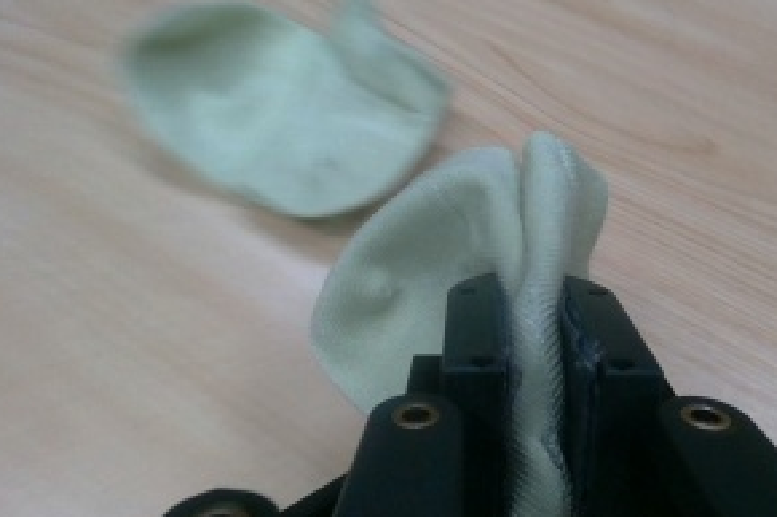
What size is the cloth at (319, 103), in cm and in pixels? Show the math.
True size: about 10.2 cm
Edge pixels: (142, 122), (449, 90)
Size in the image = sqrt((449 - 142)^2 + (122 - 90)^2) = 309 px
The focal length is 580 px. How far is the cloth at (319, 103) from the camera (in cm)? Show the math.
Depth = focal length * true size / size in the image = 580 * 10.2 / 309 = 19.1 cm
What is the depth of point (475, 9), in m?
0.24
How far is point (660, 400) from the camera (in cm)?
7.5
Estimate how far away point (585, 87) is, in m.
0.22
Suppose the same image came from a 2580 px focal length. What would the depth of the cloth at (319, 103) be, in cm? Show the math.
Depth = focal length * true size / size in the image = 2580 * 10.2 / 309 = 85.2 cm
